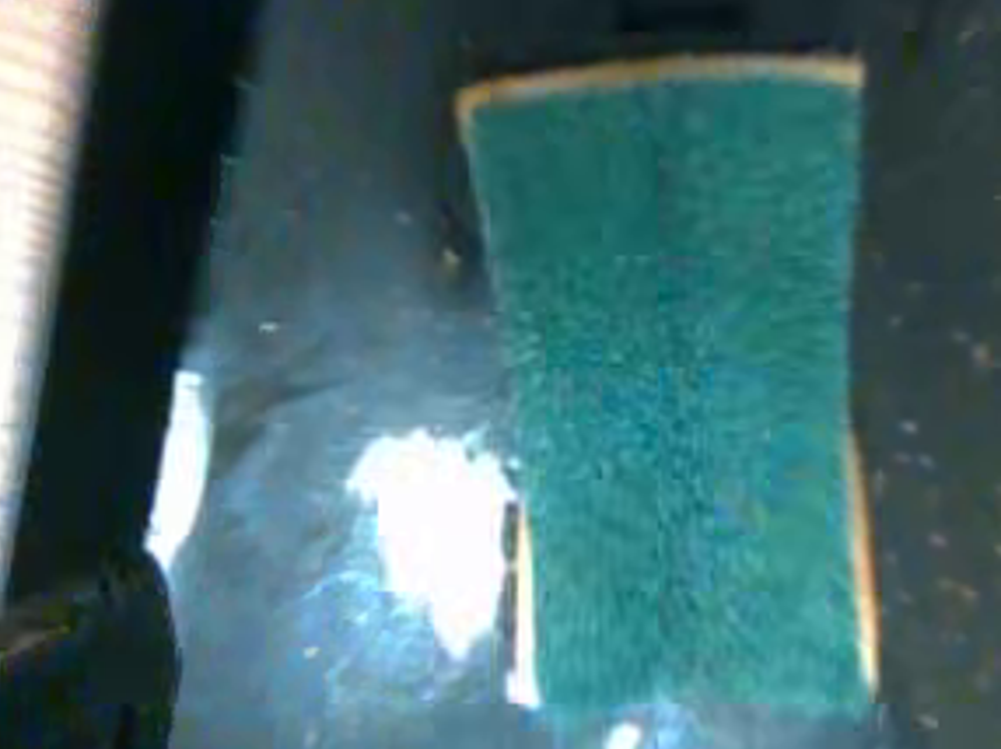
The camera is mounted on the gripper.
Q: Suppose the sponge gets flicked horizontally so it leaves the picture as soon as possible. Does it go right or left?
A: right
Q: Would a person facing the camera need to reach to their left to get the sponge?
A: yes
